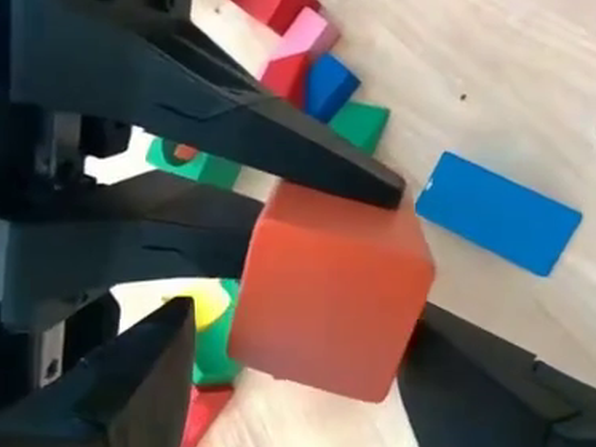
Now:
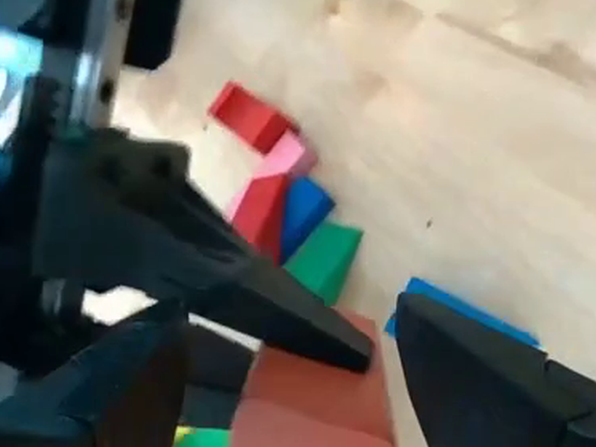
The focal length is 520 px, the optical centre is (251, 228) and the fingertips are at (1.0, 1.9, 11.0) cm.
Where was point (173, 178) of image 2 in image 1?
[174, 14]
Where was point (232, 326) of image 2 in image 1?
[243, 162]
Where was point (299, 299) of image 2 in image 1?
[319, 130]
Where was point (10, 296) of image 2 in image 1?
out of view
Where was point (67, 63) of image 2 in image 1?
out of view
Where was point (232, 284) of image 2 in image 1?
[241, 108]
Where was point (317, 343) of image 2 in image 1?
[339, 173]
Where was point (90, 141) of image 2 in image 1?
out of view
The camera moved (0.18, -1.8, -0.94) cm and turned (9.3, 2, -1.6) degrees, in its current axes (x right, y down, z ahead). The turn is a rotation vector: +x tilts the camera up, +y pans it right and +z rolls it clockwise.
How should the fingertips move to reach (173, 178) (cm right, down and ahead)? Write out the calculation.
Match in image 1: (174, 14)
Lens distortion: small
With the camera's turn undone = (174, 14) rotated by (-9.3, -2, 1.6) degrees = (164, 104)
Disparity in y = 104 - 178 = -74 px
Pixels from centre = 104 - 228 = -124 px
Depth = (focal length * move down - pixels from centre * move ahead) / disparity = (520 * (-1.8) - (-124) * (-0.94)) / (-74) = (-936 - 116.56) / (-74) = -1052.56 / (-74) = 14.2 cm
Right of the camera = (x - centre x) * depth / focal length = (173 - 251) * 14.2 / 520 = -2.1 cm
Down from the camera = (y - centre y) * depth / focal length = (178 - 228) * 14.2 / 520 = -1.4 cm
Offset = (right, down, depth) - fingertips = (-2.1, -1.4, 14.2) - (1.0, 1.9, 11.0) = (-3.1, -3.3, 3.2) cm
Between the fingers? no
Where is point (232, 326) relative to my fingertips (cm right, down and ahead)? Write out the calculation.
Match in image 1: (243, 162)
Lens distortion: small
With the camera's turn undone = (243, 162) rotated by (-9.3, -2, 1.6) degrees = (226, 246)
Disparity in y = 246 - 326 = -80 px
Pixels from centre = 246 - 228 = 18 px
Depth = (focal length * move down - pixels from centre * move ahead) / disparity = (520 * (-1.8) - 18 * (-0.94)) / (-80) = (-936 - (-16.92)) / (-80) = -919.08 / (-80) = 11.5 cm
Right of the camera = (x - centre x) * depth / focal length = (232 - 251) * 11.5 / 520 = -0.4 cm
Down from the camera = (y - centre y) * depth / focal length = (326 - 228) * 11.5 / 520 = 2.2 cm
Offset = (right, down, depth) - fingertips = (-0.4, 2.2, 11.5) - (1.0, 1.9, 11.0) = (-1.4, 0.3, 0.5) cm
Between the fingers? yes
